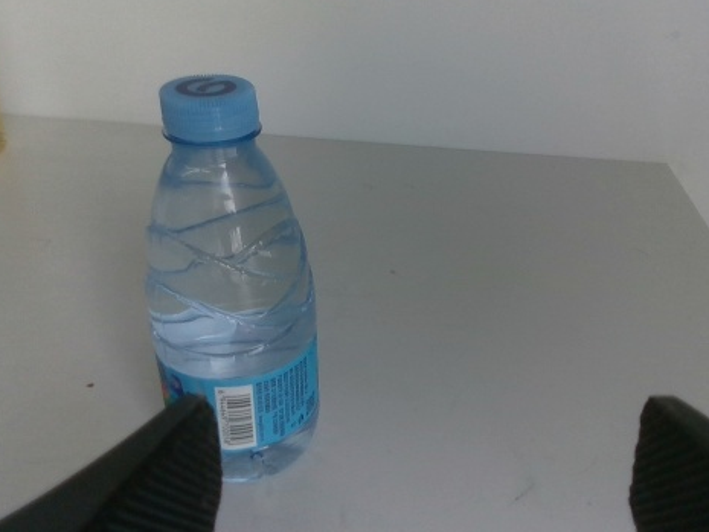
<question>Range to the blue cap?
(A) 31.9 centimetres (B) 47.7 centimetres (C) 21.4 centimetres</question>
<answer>C</answer>
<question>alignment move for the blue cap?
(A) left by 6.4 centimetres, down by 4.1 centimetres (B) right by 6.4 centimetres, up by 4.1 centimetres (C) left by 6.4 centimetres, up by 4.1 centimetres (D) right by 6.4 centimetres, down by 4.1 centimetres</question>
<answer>C</answer>
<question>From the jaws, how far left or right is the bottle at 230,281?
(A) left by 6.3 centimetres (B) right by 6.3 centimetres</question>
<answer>A</answer>
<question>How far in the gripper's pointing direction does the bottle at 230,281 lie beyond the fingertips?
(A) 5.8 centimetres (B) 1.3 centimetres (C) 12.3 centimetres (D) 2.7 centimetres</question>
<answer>C</answer>
